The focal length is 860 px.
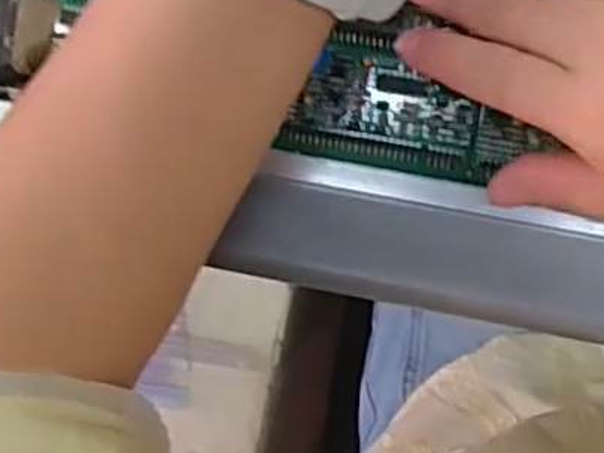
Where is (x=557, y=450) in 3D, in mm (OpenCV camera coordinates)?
(113, 97, 381)

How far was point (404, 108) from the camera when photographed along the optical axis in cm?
32.0

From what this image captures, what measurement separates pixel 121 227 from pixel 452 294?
12.4 centimetres

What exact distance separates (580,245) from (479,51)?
0.083m

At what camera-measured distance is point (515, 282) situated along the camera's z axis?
30.4cm

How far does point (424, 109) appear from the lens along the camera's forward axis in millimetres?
319

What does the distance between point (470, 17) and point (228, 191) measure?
9.6 centimetres

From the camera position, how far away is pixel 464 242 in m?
0.309

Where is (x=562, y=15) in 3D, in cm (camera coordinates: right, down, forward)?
(8.1, -6.5, 25.2)

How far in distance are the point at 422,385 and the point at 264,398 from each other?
0.130 m

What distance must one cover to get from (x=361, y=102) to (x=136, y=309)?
11.1 cm

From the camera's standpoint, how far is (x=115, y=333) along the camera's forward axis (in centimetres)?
29.1

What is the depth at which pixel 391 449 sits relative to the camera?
1.597 feet

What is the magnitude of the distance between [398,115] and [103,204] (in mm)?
122

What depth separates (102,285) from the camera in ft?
0.877

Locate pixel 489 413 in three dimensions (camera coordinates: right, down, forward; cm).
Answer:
(10.2, 9.9, 46.4)

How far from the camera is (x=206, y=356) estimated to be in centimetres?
57.8

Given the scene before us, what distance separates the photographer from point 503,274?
1.002 ft
